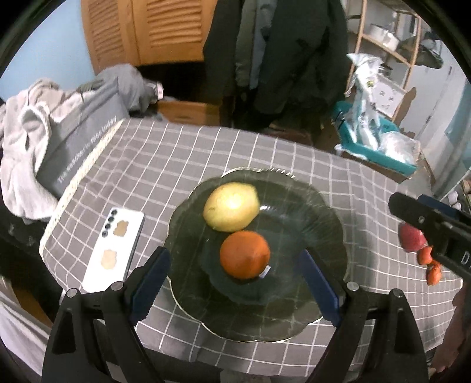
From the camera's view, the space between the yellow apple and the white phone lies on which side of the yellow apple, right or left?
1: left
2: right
1
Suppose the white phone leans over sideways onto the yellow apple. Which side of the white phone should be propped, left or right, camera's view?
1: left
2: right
2
